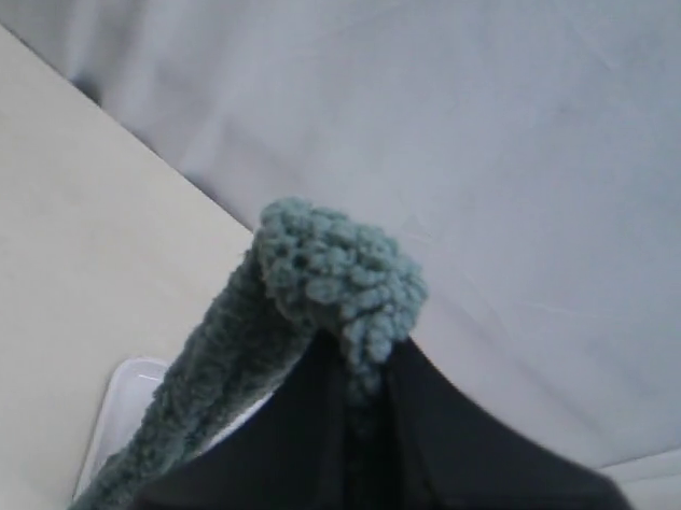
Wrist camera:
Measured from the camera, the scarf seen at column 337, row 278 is 10.8 cm away.
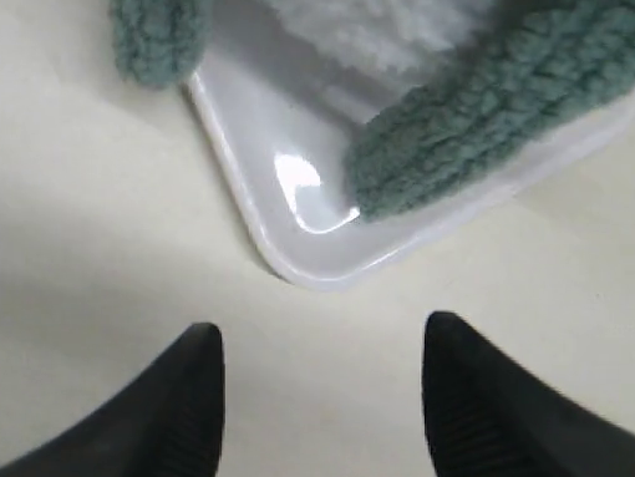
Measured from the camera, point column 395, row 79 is 16.5 cm away.
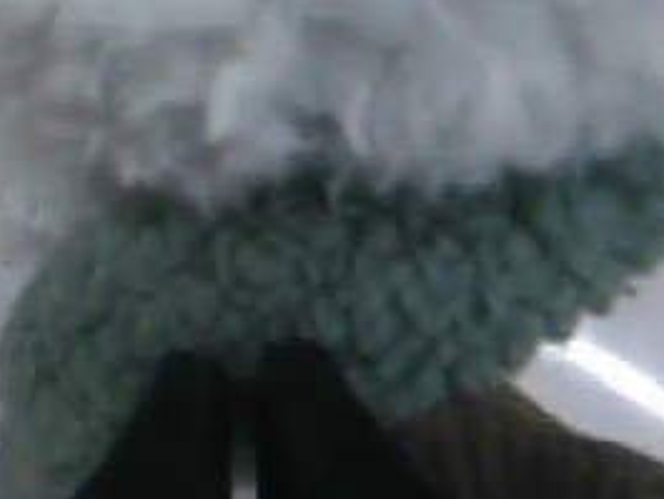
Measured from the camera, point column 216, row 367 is 11.2 cm away.
